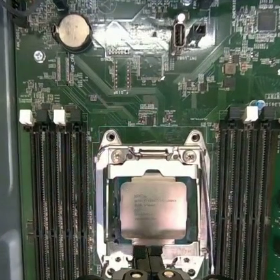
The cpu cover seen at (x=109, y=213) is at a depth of 6.9 inches.
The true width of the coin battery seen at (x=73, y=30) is 1.0 inches.
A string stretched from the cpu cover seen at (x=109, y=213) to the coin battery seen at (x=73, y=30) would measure 4.7 inches.
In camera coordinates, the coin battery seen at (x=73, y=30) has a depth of 6.3 inches.
